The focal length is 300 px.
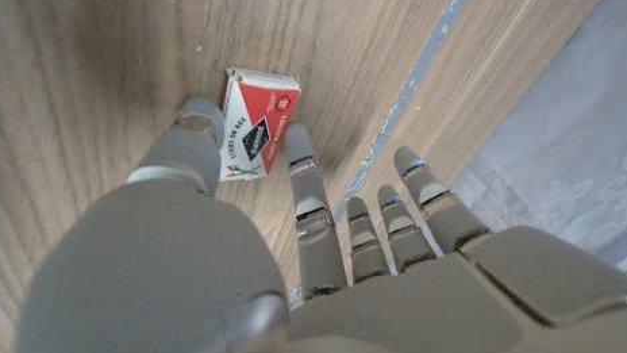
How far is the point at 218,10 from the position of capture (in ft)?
0.405

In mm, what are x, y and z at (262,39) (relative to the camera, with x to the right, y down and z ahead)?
(-22, -56, 141)

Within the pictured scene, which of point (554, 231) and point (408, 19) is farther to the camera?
point (554, 231)

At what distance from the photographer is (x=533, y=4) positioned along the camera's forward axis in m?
0.258

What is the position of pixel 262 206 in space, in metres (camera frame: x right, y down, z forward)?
(-0.036, 0.021, 0.221)

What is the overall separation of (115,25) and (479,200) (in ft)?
1.540

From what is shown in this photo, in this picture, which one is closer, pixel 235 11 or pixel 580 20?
pixel 235 11

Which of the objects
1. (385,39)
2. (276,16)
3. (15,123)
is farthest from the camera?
(385,39)

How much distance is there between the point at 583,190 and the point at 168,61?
1.443 ft

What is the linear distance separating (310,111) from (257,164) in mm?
49

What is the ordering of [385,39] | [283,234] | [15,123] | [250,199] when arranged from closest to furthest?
1. [15,123]
2. [385,39]
3. [250,199]
4. [283,234]

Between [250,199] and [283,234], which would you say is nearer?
[250,199]

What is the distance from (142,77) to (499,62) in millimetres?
307

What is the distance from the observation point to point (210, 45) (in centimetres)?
13.0

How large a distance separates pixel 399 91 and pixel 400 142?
63 mm

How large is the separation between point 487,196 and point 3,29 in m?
0.491

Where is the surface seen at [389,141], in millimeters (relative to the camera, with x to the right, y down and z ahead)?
(68, -28, 266)

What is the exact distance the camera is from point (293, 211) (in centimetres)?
25.1

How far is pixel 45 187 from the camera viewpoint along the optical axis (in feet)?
0.417

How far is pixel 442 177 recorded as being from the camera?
42.9 centimetres

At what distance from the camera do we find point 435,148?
0.338 metres

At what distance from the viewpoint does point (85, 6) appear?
0.332 ft

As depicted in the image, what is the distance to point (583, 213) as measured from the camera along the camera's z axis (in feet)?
1.123
